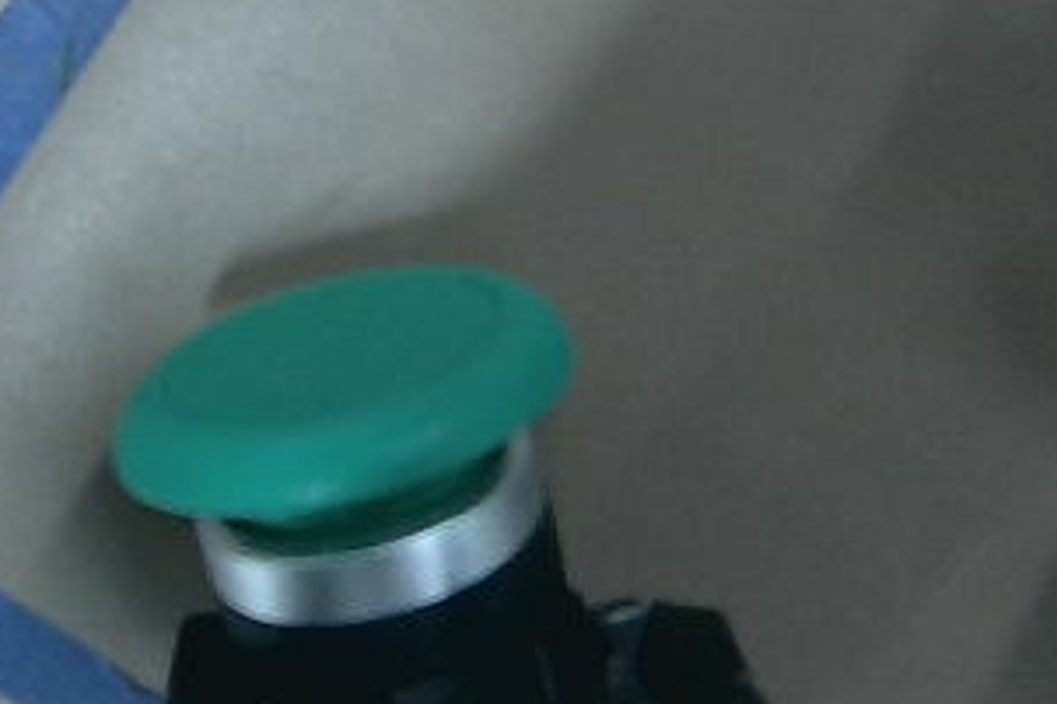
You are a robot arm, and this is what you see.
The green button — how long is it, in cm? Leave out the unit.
4.2
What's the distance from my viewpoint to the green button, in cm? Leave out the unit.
14.0
